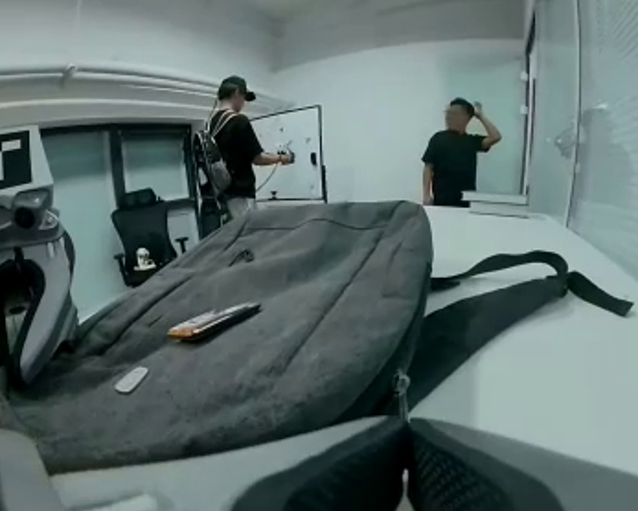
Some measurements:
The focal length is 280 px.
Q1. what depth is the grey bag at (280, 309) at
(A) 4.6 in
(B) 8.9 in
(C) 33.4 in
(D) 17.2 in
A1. B

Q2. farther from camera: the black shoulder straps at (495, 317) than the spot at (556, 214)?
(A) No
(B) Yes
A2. A

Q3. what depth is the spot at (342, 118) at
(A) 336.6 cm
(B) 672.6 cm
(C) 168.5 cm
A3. A

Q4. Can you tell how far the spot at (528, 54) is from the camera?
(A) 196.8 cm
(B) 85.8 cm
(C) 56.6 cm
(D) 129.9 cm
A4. A

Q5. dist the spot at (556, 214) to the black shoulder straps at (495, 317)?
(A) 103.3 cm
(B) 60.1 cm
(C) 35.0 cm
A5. A

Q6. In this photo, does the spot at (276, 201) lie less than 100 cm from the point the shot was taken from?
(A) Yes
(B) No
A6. B

